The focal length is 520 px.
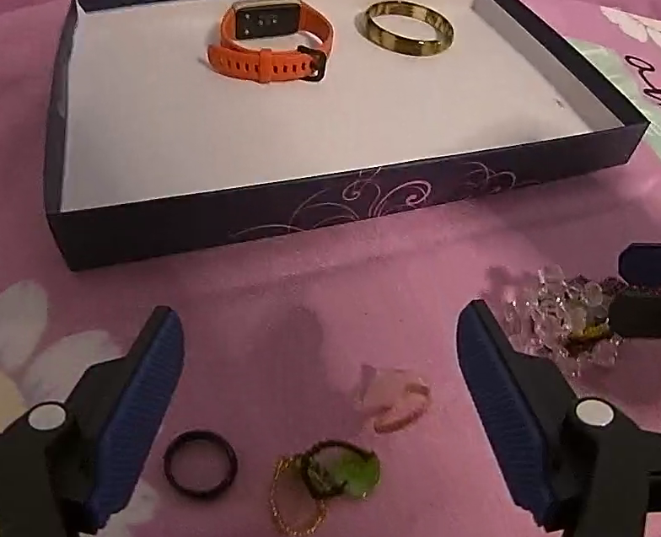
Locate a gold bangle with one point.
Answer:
[409, 29]

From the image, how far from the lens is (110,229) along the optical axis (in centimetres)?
17.1

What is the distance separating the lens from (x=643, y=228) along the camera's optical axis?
0.23 meters

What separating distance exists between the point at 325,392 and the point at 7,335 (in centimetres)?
11.5

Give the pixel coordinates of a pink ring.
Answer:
[399, 400]

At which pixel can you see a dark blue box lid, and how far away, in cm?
(348, 206), 20.4 cm

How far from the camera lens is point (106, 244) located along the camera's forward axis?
175mm

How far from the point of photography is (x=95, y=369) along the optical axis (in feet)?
0.31

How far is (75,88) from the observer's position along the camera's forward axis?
0.24m

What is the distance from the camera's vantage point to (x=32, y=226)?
0.19 metres

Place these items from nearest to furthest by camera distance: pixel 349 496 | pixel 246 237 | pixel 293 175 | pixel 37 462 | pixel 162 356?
pixel 37 462 < pixel 162 356 < pixel 349 496 < pixel 246 237 < pixel 293 175

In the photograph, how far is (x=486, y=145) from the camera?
0.845ft

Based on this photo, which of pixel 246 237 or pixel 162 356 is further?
pixel 246 237

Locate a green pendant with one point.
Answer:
(327,475)

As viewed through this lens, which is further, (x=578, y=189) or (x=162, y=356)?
(x=578, y=189)

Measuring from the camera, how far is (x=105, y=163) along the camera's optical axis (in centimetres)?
21.3

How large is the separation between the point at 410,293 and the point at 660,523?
13.6cm

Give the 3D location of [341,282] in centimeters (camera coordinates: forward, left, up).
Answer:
(19.7, -0.4, -0.5)

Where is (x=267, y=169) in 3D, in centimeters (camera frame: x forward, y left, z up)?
(22.6, 2.8, 4.4)

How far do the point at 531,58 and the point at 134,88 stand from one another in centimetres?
25.8

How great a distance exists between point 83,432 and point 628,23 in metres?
0.53

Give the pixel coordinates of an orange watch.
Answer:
[272, 41]

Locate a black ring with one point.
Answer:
(201, 463)
